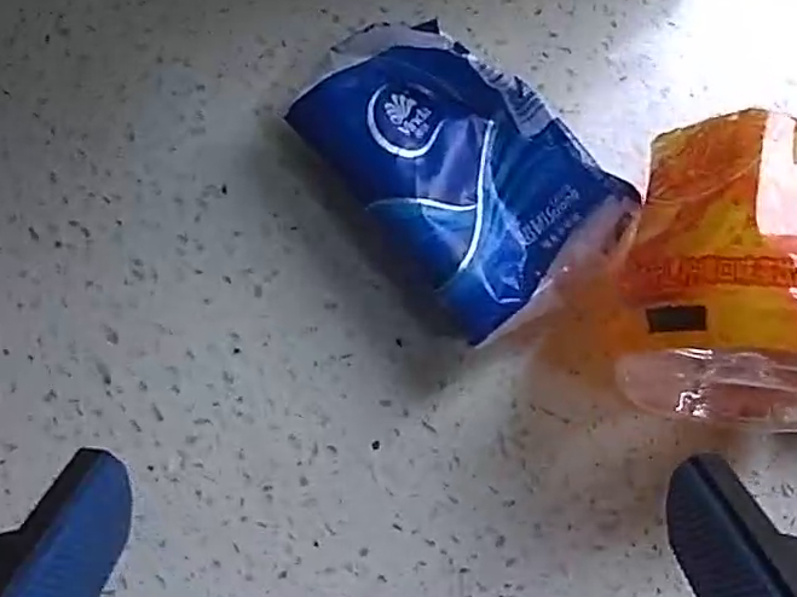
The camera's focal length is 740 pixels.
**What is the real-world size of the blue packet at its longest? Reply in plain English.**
Approximately 8.5 centimeters.

